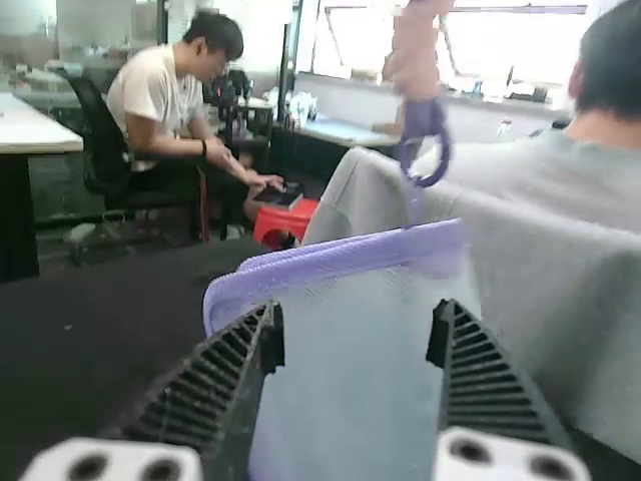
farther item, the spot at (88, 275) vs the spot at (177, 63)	the spot at (177, 63)
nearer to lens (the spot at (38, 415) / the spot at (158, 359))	the spot at (38, 415)
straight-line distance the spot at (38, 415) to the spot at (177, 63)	1.391 m
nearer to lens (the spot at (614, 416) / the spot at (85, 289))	the spot at (614, 416)
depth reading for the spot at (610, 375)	0.443 m
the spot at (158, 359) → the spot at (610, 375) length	0.452 m
